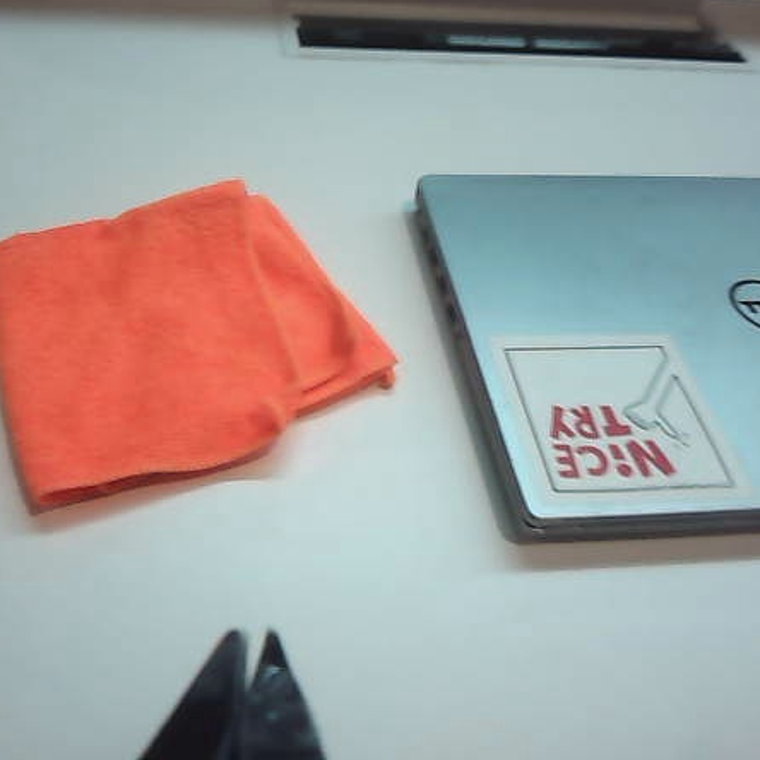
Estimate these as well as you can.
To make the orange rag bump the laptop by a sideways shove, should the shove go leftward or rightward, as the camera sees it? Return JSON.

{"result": "rightward"}

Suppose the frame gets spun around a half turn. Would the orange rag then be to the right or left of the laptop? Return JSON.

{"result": "right"}

